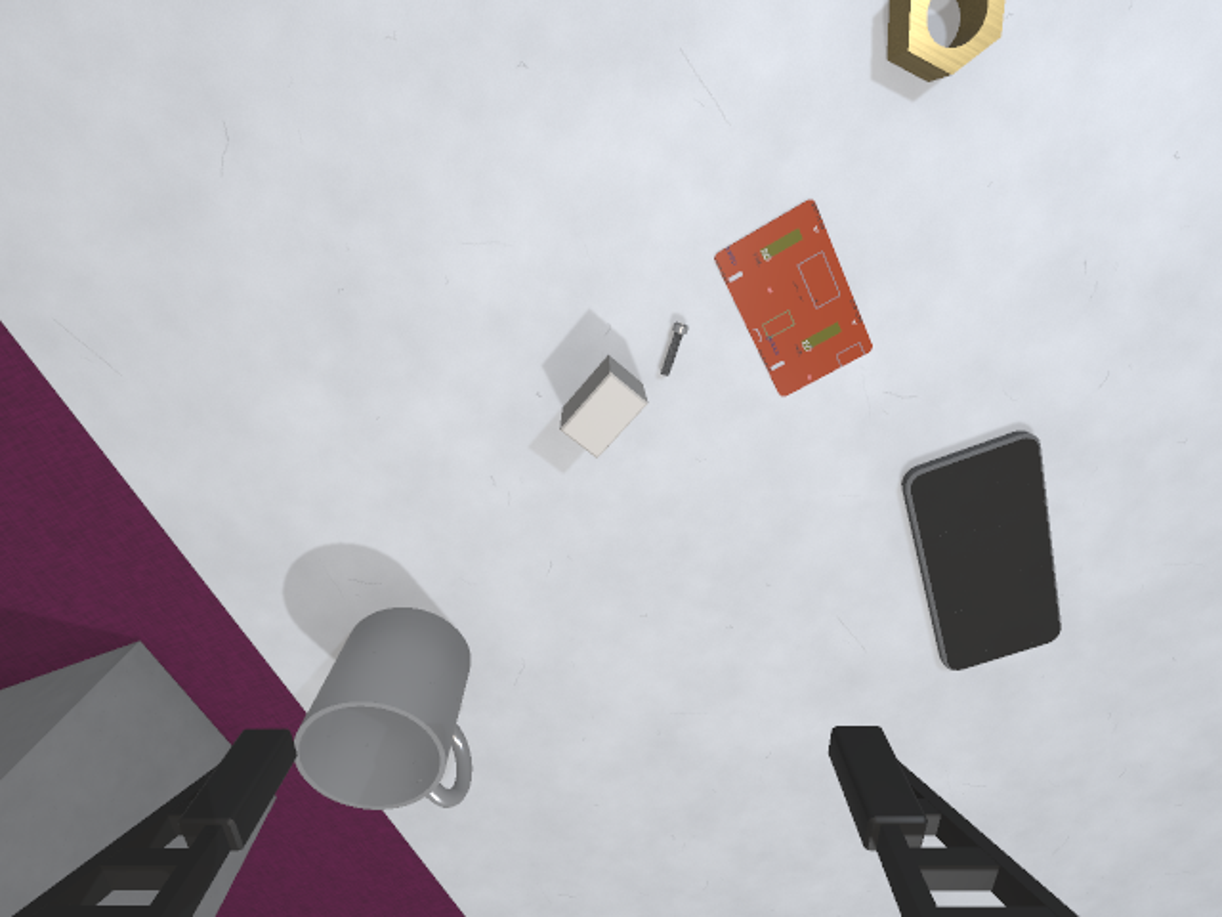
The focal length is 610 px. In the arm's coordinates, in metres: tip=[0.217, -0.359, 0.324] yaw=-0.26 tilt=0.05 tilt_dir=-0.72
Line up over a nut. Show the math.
Nut: at (925, 54)
Going straight down, the gripper lands at: (579, 372)
Offset right in the picture ≈ 0.150 m
Offset up in the picture ≈ 0.138 m
Picture right, in the arm's axes = (cos(yaw), sin(yaw)) = (cos(-0.26), sin(-0.26)) = (0.966, -0.257)
Picture up, in the arm's axes = (-sin(yaw), cos(yaw)) = (0.257, 0.966)
Move = offset right * picture right + offset up * picture up = 0.150 * (0.966, -0.257) + 0.138 * (0.257, 0.966) = (0.180, 0.095) m
Target = tip + move = (0.217, -0.359) + (0.180, 0.095) = (0.397, -0.264) m
Distance to move = sqrt(0.180^2 + 0.095^2) = 0.204 m
Lined up before the move (within 0.02 m)? 0.204 >= 0.02, so no
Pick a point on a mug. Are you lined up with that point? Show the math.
Mug: at (384, 744)
Going straight down, the gripper lands at: (579, 372)
Offset right in the picture ≈ -0.129 m
Offset up in the picture ≈ -0.223 m
Picture right, in the arm's axes = (cos(yaw), sin(yaw)) = (cos(-0.26), sin(-0.26)) = (0.966, -0.257)
Picture up, in the arm's axes = (-sin(yaw), cos(yaw)) = (0.257, 0.966)
Move = offset right * picture right + offset up * picture up = -0.129 * (0.966, -0.257) + (-0.223) * (0.257, 0.966) = (-0.182, -0.182) m
Target = tip + move = (0.217, -0.359) + (-0.182, -0.182) = (0.035, -0.541) m
Distance to move = sqrt((-0.182)^2 + (-0.182)^2) = 0.257 m
Lined up (within 0.02 m)? 0.257 >= 0.02, so no
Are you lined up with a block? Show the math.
Block: at (602, 407)
Going straight down, the gripper lands at: (579, 372)
Offset right in the picture ≈ 0.012 m
Offset up in the picture ≈ -0.008 m
Picture right, in the arm's axes = (cos(yaw), sin(yaw)) = (cos(-0.26), sin(-0.26)) = (0.966, -0.257)
Picture up, in the arm's axes = (-sin(yaw), cos(yaw)) = (0.257, 0.966)
Move = offset right * picture right + offset up * picture up = 0.012 * (0.966, -0.257) + (-0.008) * (0.257, 0.966) = (0.010, -0.011) m
Target = tip + move = (0.217, -0.359) + (0.010, -0.011) = (0.227, -0.370) m
Distance to move = sqrt(0.010^2 + (-0.011)^2) = 0.015 m
Lined up (within 0.02 m)? 0.015 < 0.02, so yes
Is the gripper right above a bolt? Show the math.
Bolt: at (674, 346)
Going straight down, the gripper lands at: (579, 372)
Offset right in the picture ≈ 0.049 m
Offset up in the picture ≈ 0.013 m
Picture right, in the arm's axes = (cos(yaw), sin(yaw)) = (cos(-0.26), sin(-0.26)) = (0.966, -0.257)
Picture up, in the arm's axes = (-sin(yaw), cos(yaw)) = (0.257, 0.966)
Move = offset right * picture right + offset up * picture up = 0.049 * (0.966, -0.257) + 0.013 * (0.257, 0.966) = (0.051, 0.000) m
Target = tip + move = (0.217, -0.359) + (0.051, 0.000) = (0.268, -0.359) m
Distance to move = sqrt(0.051^2 + 0.000^2) = 0.051 m
Lined up (within 0.02 m)? 0.051 >= 0.02, so no
